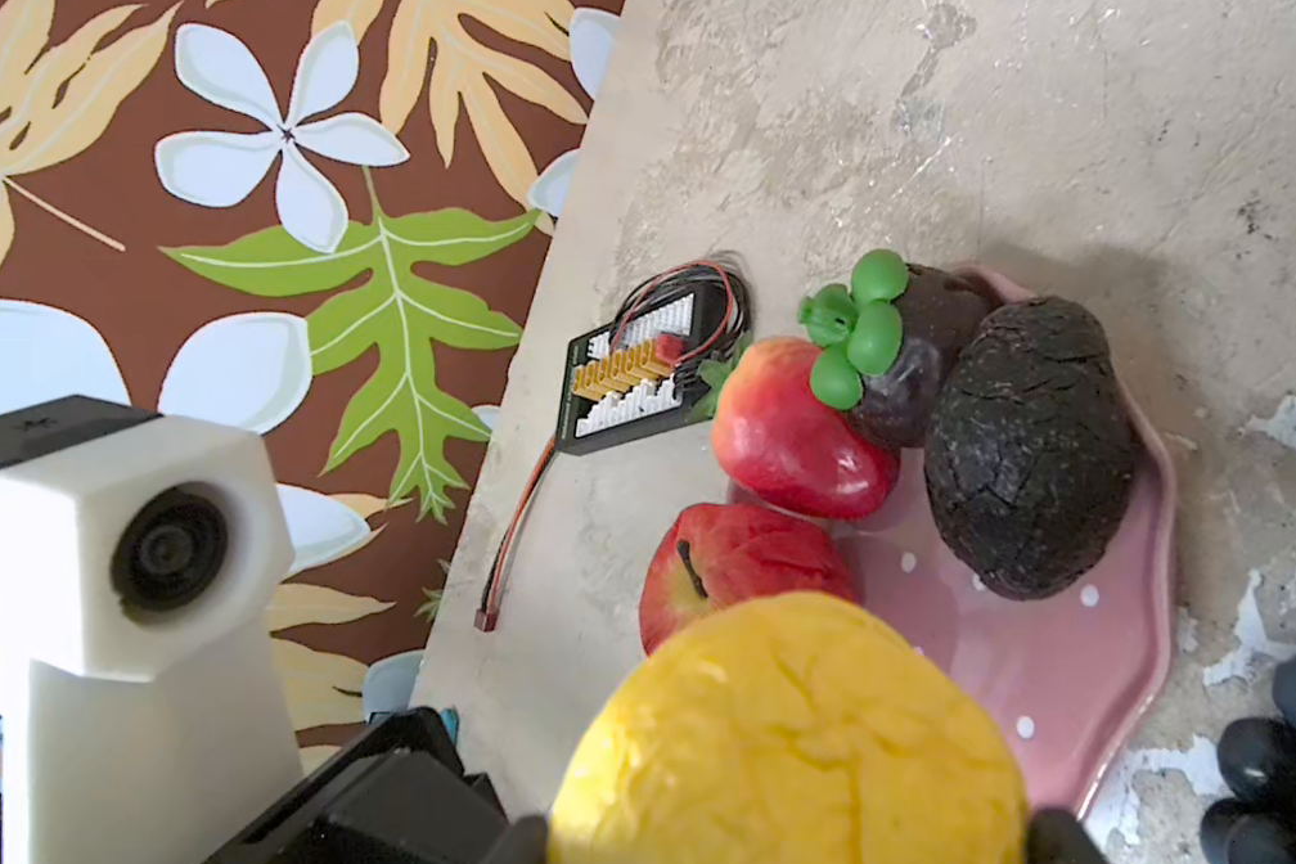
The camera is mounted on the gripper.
> Is the strip of image to the left of the avocado seen at [1033, 450] wider than the strip to its right?
yes
> Moving sideways at a steady speed, the pink dish seen at [1058, 664] would exit the picture slowest by heading which way, right or left?
left
> After a pan to centre the avocado seen at [1033, 450] that goes twice as far as needed, on which side of centre does the avocado seen at [1033, 450] end up, left or right?
left
